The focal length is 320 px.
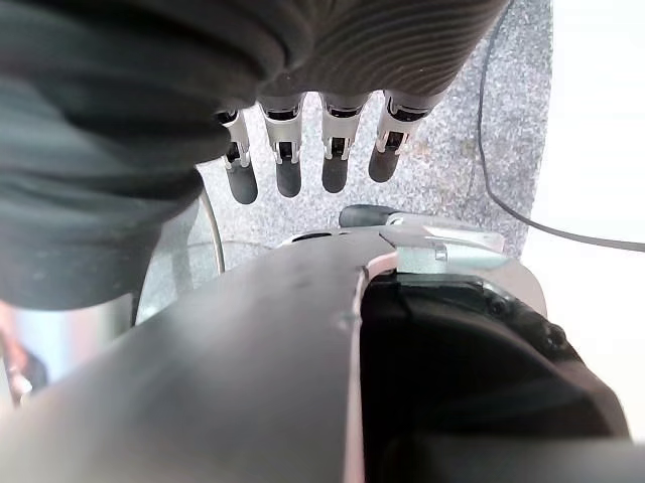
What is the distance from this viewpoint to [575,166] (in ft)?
1.918

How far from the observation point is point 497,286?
11.6cm

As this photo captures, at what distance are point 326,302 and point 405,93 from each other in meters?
0.062

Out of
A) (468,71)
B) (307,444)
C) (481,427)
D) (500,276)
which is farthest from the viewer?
(468,71)

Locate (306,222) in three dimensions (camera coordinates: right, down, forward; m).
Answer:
(-0.002, -0.074, 0.666)

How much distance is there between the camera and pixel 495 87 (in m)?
0.584

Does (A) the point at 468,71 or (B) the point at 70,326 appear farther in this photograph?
(A) the point at 468,71

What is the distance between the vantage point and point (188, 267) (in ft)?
2.403

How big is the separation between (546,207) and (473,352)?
655 mm

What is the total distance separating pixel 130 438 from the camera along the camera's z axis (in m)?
0.056

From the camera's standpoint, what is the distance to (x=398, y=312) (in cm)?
10.2

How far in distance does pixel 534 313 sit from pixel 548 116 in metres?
0.667

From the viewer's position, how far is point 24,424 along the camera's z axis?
0.157ft

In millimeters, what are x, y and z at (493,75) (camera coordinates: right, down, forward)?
(335, -331, 583)

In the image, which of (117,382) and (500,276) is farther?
(500,276)

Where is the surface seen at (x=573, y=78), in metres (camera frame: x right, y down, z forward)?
(0.482, -0.326, 0.581)

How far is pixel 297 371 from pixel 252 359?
1.1 cm

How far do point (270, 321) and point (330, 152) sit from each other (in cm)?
8.6

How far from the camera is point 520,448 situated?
0.230 ft

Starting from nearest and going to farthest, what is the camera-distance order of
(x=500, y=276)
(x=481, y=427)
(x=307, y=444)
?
1. (x=307, y=444)
2. (x=481, y=427)
3. (x=500, y=276)

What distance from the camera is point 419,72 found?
7.4cm

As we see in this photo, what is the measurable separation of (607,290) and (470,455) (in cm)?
71.5

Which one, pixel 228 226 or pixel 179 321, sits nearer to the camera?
pixel 179 321
